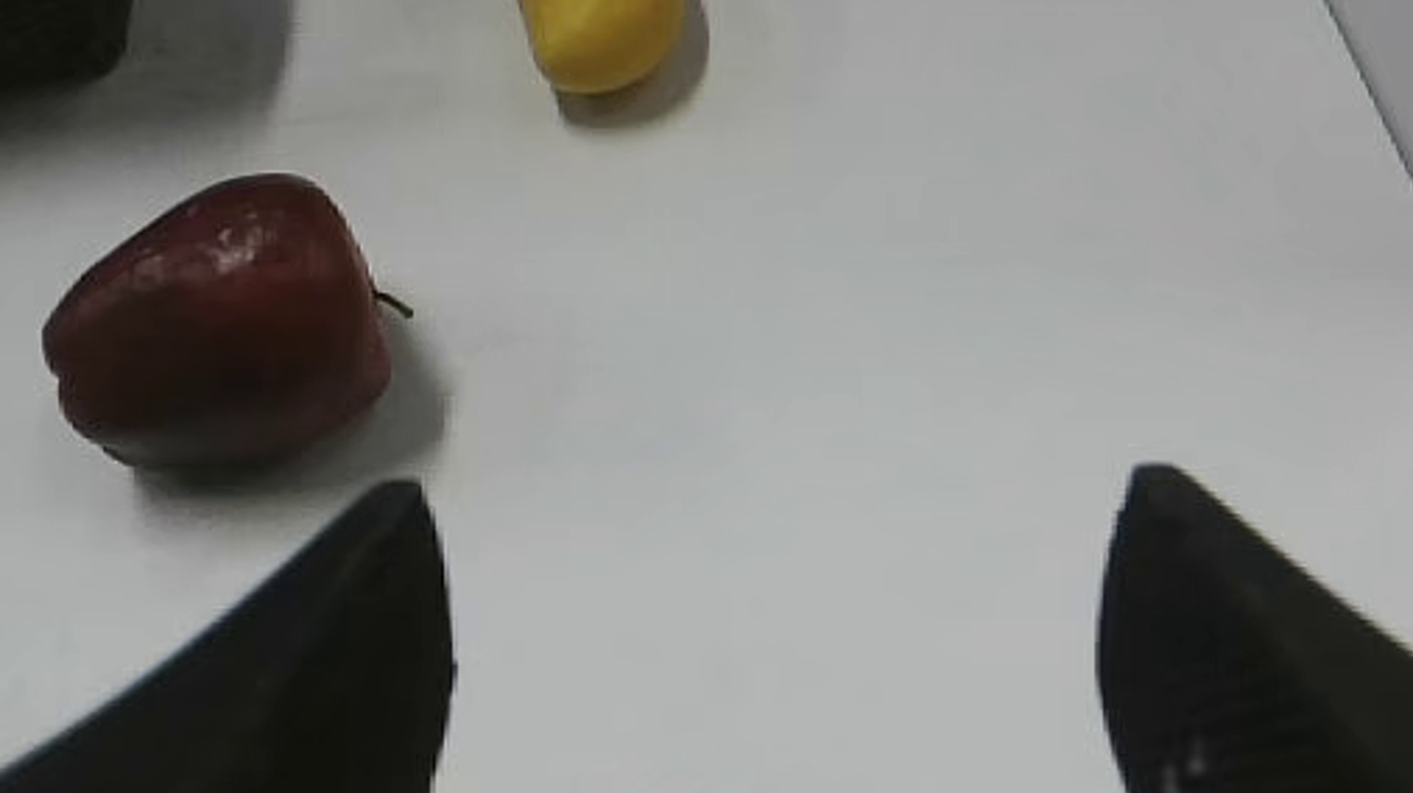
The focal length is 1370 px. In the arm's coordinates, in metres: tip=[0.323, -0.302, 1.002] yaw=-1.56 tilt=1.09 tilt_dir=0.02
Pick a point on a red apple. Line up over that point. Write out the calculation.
Red apple: pixel (210, 322)
Going straight down, the gripper lands: below the picture
Gap right in the picture ≈ -0.145 m
Gap up in the picture ≈ 0.161 m
Picture right, in the arm's axes = (cos(yaw), sin(yaw)) = (cos(-1.56), sin(-1.56)) = (0.011, -1.000)
Picture up, in the arm's axes = (-sin(yaw), cos(yaw)) = (1.000, 0.011)
Move = gap right × picture right + gap up × picture up = -0.145 × (0.011, -1.000) + 0.161 × (1.000, 0.011) = (0.159, 0.147) m
Target = tip + move = (0.323, -0.302) + (0.159, 0.147) = (0.482, -0.155) m
Length of the move = √(0.159² + 0.147²) = 0.217 m
Lined up before the move (within 0.02 m)? 0.217 ≥ 0.02, so no
